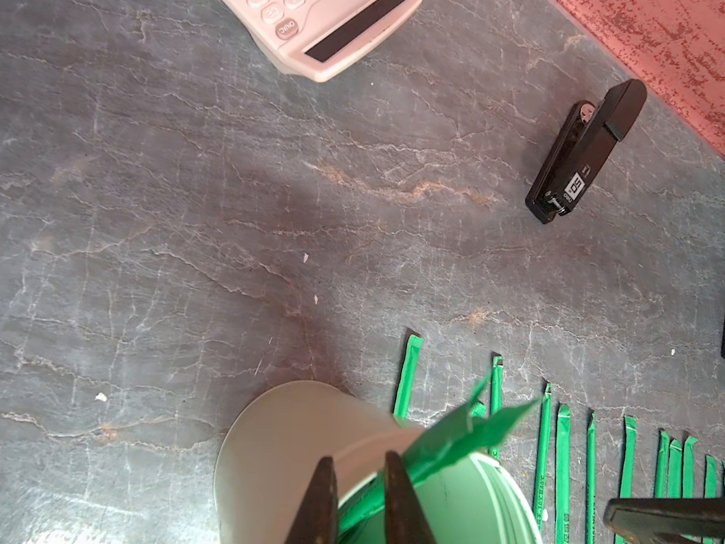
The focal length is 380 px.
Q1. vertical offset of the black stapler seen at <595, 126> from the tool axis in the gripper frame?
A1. It's 3.3 centimetres up in the gripper's frame.

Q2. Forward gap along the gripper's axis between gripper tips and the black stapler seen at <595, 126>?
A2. 30.6 centimetres along the approach axis.

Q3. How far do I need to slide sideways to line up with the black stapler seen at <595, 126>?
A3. Maybe 22.2 centimetres right.

